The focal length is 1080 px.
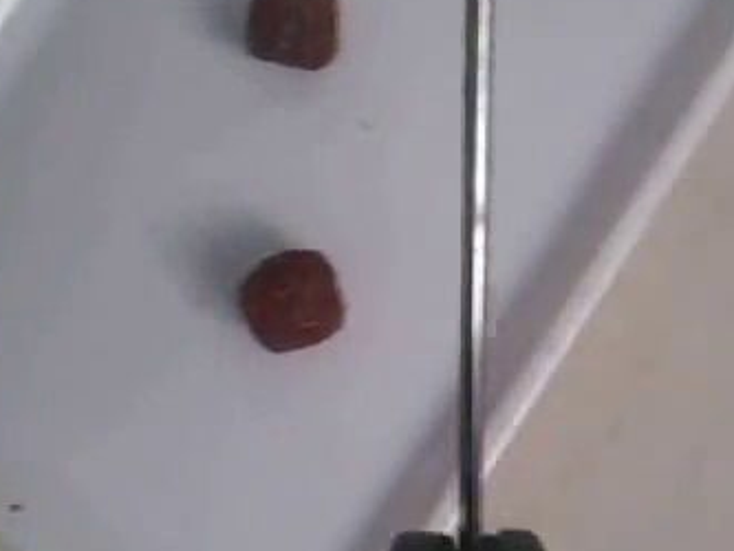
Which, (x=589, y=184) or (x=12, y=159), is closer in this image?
(x=589, y=184)

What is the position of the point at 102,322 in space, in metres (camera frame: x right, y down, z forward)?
(-0.071, 0.013, 0.299)

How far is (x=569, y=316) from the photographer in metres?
0.261

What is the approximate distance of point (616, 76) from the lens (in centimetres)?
28.0

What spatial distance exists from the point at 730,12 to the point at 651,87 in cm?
2.7

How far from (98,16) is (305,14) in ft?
0.237

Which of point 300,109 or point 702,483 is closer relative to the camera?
point 702,483

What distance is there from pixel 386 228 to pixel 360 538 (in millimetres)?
80

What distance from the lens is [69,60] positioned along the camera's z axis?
322 millimetres

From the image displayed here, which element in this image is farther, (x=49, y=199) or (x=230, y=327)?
(x=49, y=199)

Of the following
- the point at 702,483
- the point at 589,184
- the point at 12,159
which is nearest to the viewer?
the point at 702,483

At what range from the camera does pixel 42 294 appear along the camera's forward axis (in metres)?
0.306

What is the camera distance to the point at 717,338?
257 millimetres

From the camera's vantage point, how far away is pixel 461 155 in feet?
0.933

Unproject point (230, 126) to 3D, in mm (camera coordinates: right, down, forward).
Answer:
(-37, -41, 303)

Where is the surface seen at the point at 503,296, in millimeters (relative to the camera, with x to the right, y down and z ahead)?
(35, 5, 273)

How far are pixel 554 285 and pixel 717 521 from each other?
0.224 feet

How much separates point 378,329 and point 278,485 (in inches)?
1.84

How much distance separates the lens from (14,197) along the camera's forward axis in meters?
0.316

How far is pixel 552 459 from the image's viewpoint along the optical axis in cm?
26.0

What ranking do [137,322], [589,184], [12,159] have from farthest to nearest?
[12,159] → [137,322] → [589,184]

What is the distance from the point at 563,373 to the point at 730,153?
0.070 m

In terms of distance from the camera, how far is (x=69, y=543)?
286 mm
